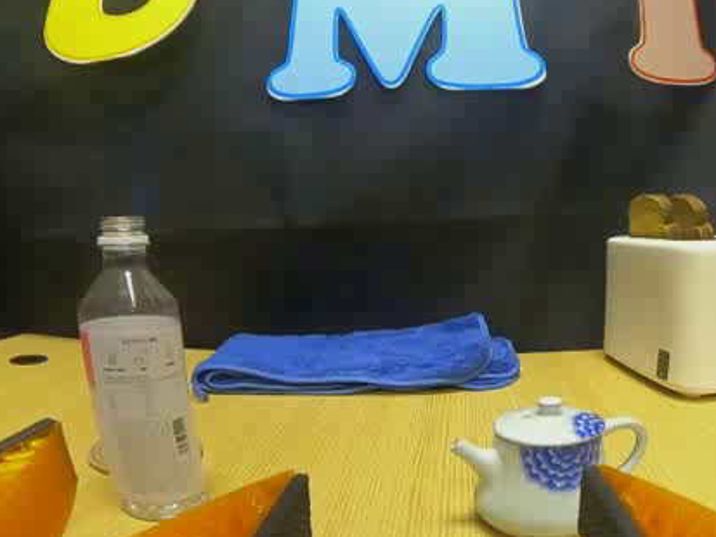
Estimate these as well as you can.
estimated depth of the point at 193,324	73.1 centimeters
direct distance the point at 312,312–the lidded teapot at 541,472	48.4 centimeters
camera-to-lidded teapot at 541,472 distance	25.0 centimeters
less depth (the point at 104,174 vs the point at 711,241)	The point at 711,241
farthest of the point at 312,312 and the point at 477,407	The point at 312,312
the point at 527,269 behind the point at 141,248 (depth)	37.6 centimeters
